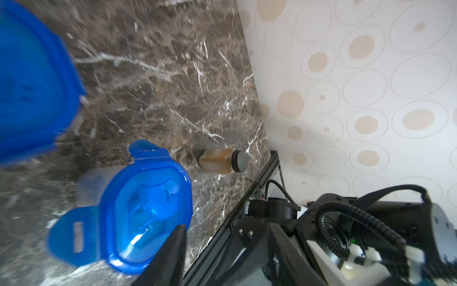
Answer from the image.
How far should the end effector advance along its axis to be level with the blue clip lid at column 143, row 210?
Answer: 3.2 cm
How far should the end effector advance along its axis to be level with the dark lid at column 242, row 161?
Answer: 20.7 cm
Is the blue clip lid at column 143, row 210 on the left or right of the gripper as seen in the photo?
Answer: Left
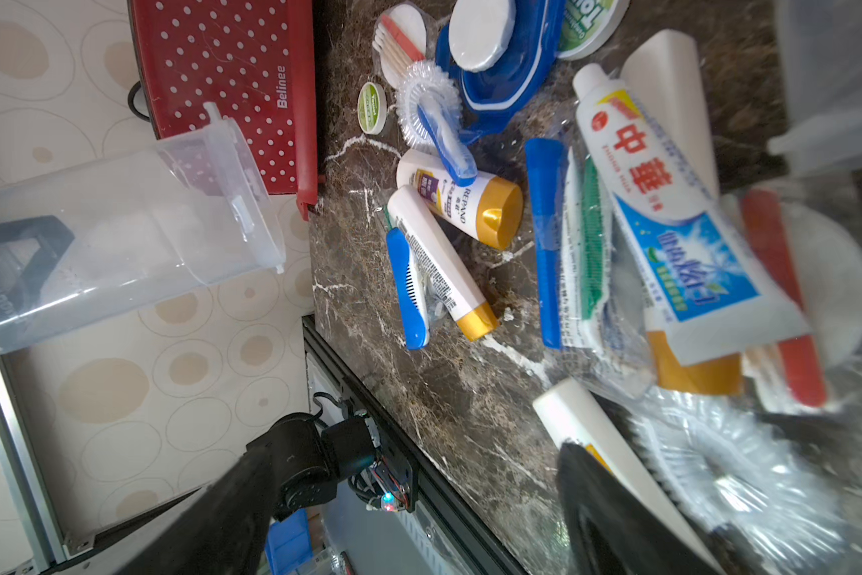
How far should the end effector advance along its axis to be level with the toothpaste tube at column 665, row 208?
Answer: 3.9 cm
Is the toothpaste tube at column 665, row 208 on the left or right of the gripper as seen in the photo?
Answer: Right
